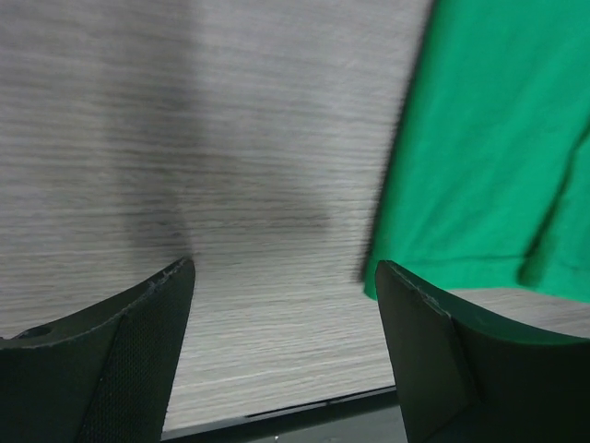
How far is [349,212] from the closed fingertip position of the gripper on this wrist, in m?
0.043

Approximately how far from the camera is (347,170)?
16.2cm

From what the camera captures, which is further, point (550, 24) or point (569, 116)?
point (569, 116)

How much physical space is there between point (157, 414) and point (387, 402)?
18.0 cm

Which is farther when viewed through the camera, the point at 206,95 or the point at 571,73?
the point at 571,73

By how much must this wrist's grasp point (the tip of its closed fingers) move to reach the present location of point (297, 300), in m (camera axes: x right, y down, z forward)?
(0.004, 0.020, 0.031)

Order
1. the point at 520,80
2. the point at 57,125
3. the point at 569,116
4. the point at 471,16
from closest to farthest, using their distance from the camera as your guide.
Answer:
1. the point at 57,125
2. the point at 471,16
3. the point at 520,80
4. the point at 569,116

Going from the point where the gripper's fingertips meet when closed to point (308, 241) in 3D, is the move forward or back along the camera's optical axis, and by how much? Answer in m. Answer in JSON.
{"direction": "forward", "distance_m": 0.020}

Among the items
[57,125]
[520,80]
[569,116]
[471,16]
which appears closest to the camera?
[57,125]

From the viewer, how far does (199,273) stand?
0.155m

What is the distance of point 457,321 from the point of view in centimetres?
8.3

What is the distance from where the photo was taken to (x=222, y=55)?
12.6 centimetres

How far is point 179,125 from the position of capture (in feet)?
0.426

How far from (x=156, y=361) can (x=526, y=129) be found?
0.663ft

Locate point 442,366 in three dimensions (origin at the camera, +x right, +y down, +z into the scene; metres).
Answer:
(0.035, 0.034, 0.086)

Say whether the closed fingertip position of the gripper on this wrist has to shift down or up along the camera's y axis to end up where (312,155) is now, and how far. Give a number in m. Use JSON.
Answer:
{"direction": "up", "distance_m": 0.047}

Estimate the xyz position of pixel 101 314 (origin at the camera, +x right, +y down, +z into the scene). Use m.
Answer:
(-0.048, 0.022, 0.089)

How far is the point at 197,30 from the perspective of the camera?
12.1 centimetres

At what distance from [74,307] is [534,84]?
9.12 inches

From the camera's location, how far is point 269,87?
136mm

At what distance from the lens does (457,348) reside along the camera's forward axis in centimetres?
7.9

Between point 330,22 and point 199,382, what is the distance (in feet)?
0.561

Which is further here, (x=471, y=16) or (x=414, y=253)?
(x=414, y=253)

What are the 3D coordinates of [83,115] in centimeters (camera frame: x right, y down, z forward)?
(-7.0, -3.6, 11.8)

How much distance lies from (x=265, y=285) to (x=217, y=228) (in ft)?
0.126

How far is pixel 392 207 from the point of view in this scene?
17.4 cm

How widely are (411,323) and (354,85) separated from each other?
96 mm
